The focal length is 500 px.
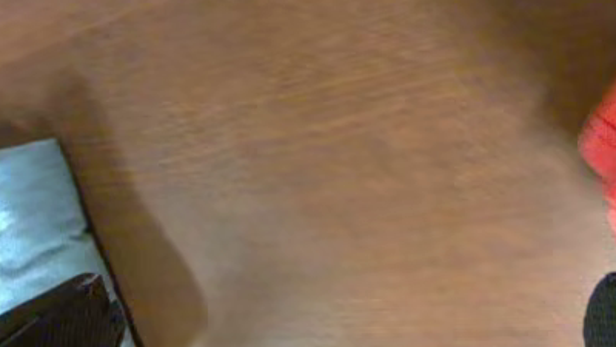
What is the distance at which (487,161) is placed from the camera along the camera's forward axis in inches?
10.07

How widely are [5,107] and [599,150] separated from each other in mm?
390

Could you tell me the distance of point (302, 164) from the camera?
0.983 feet

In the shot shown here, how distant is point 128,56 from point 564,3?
25.5cm

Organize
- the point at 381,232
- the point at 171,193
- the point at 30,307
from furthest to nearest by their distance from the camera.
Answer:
the point at 171,193, the point at 381,232, the point at 30,307

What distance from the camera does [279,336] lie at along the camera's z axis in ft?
1.120

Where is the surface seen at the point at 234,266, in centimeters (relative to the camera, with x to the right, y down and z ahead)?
(-4.8, 6.2, 34.0)

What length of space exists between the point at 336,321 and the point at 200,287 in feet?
0.332

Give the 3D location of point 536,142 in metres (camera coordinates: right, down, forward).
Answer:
(0.116, -0.016, 0.244)

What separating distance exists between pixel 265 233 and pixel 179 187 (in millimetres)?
67

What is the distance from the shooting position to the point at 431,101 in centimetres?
25.9

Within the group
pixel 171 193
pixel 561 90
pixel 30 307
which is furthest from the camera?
pixel 171 193

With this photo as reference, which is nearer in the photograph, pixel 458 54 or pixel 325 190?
pixel 458 54

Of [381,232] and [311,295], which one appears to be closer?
[381,232]

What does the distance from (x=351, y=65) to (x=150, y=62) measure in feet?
0.436

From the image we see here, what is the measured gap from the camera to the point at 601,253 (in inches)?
9.64

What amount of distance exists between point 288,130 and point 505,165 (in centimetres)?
12.4

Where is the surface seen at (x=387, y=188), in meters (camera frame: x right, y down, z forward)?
(0.046, 0.009, 0.282)

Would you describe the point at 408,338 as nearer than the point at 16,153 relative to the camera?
Yes

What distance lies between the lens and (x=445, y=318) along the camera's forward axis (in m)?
0.289

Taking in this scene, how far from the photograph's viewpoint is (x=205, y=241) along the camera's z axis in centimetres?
34.4

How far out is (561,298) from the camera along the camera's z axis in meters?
0.259

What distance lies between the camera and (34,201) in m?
0.352
